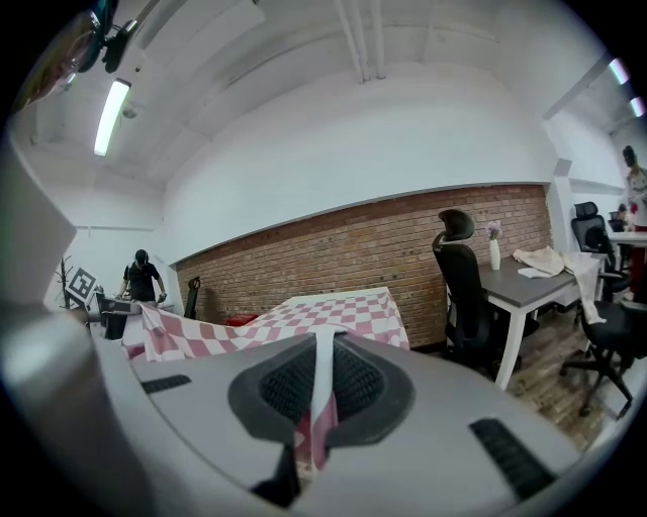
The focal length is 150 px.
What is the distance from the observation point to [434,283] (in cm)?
113.8

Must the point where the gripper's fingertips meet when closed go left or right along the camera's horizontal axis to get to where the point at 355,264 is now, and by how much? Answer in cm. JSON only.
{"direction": "right", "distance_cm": 25.6}

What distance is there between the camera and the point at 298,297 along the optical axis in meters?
1.298

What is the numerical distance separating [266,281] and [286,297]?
0.296 metres

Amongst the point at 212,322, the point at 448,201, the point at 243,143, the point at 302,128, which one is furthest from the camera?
the point at 212,322

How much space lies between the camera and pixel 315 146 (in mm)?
1209

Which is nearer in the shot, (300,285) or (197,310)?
(300,285)

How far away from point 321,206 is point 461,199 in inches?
48.28

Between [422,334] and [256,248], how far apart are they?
1889mm

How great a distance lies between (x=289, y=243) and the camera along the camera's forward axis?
148.9 centimetres

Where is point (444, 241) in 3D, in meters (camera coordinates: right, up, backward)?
(0.695, 0.103, -0.774)

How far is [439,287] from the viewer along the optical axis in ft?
3.696

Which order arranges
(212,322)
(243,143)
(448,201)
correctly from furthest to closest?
(212,322)
(243,143)
(448,201)

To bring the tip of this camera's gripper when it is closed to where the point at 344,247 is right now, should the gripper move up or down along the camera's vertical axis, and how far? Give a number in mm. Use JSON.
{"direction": "up", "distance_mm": 152}

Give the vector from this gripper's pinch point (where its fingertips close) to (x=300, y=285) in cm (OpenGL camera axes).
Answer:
(-25.0, -20.5, -137.4)

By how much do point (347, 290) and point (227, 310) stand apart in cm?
166.4

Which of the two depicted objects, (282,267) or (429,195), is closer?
(429,195)

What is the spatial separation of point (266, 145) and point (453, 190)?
186.3cm

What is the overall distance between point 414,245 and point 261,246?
1.508 meters

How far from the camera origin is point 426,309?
116.6 centimetres

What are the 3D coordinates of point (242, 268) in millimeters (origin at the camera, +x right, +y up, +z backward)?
(-1013, -108, -1692)

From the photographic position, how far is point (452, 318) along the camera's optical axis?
80.3 centimetres

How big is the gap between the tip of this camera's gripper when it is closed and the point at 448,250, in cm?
90.3

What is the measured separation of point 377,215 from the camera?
1242 mm

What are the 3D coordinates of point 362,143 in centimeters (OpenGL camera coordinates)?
(30.1, 97.9, -110.2)

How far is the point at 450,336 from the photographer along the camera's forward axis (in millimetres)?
818

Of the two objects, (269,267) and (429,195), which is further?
(269,267)
